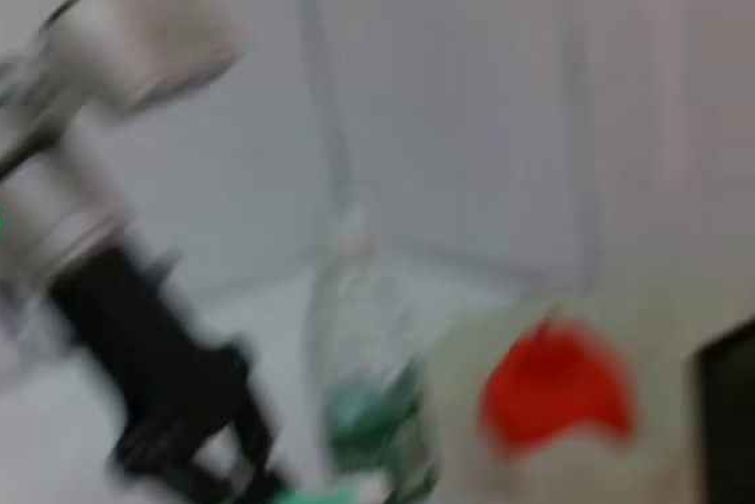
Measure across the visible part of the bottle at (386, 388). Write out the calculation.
Real size ≈ 5.6 cm
Opposite edges: (320, 400), (424, 382)
Size in the image = √((424 - 320)² + (400 - 382)²) = 106 px
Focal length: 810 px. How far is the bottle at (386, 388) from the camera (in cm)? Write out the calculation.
Depth = focal length × real size / size in the image = 810 × 5.6 / 106 = 42.8 cm
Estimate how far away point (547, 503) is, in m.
0.455
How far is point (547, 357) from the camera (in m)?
0.471
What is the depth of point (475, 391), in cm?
54.1
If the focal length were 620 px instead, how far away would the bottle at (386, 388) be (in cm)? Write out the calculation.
Depth = focal length × real size / size in the image = 620 × 5.6 / 106 = 32.8 cm
